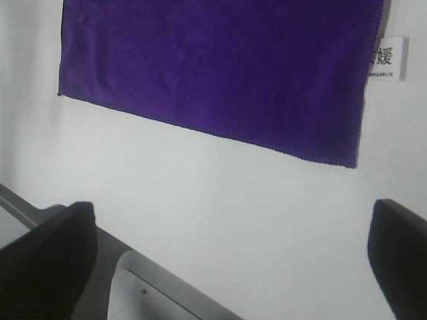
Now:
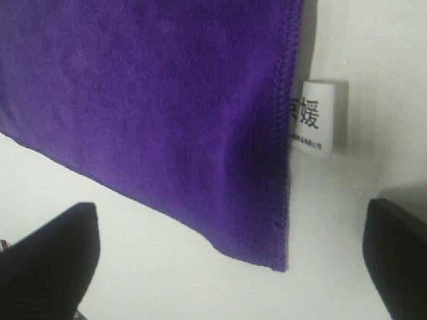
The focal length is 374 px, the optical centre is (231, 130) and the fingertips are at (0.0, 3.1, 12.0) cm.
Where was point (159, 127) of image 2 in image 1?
[262, 78]
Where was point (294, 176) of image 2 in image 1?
[368, 100]
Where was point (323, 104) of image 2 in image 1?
[396, 49]
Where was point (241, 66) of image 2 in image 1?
[338, 31]
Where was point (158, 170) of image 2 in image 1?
[256, 110]
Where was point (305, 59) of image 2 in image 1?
[382, 26]
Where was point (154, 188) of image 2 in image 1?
[250, 125]
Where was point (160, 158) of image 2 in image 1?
[259, 101]
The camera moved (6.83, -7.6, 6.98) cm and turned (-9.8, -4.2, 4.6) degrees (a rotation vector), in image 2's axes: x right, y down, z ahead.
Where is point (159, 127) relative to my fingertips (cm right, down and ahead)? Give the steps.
In image 1: (262, 78)
Lens distortion: small
Without the rotation = (262, 78) rotated by (9.8, 4.2, -4.6) degrees = (285, 6)
Shift in x = 285 − 159 = 126 px
Pixels from centre = 285 − 231 = 54 px
Depth = (focal length × move right − pixels from centre × move ahead) / shift = (374 × 6.83 − 54 × 6.98) / 126 = (2554.42 − 376.92) / 126 = 2177.5 / 126 = 17.3 cm
Right of the camera = (x − centre x) × depth / focal length = (159 − 231) × 17.3 / 374 = -3.3 cm
Down from the camera = (y − centre y) × depth / focal length = (127 − 130) × 17.3 / 374 = -0.1 cm
From the fingertips = (right, down, depth) − fingertips = (-3.3, -0.1, 17.3) − (0.0, 3.1, 12.0) = (-3.3, -3.2, 5.3) cm
Between the fingers? no
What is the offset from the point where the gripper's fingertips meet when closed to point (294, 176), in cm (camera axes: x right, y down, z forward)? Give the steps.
In image 1: (368, 100)
Lens distortion: small
Without the rotation = (368, 100) rotated by (9.8, 4.2, -4.6) degrees = (399, 19)
Shift in y = 19 − 176 = -157 px
Pixels from centre = 19 − 130 = -111 px
Depth = (focal length × move down − pixels from centre × move ahead) / shift = (374 × (-7.6) − (-111) × 6.98) / (-157) = (-2842.4 − (-774.78)) / (-157) = -2067.62 / (-157) = 13.2 cm
Right of the camera = (x − centre x) × depth / focal length = (294 − 231) × 13.2 / 374 = 2.2 cm
Down from the camera = (y − centre y) × depth / focal length = (176 − 130) × 13.2 / 374 = 1.6 cm
From the fingertips = (right, down, depth) − fingertips = (2.2, 1.6, 13.2) − (0.0, 3.1, 12.0) = (2.2, -1.5, 1.2) cm
Between the fingers? maybe
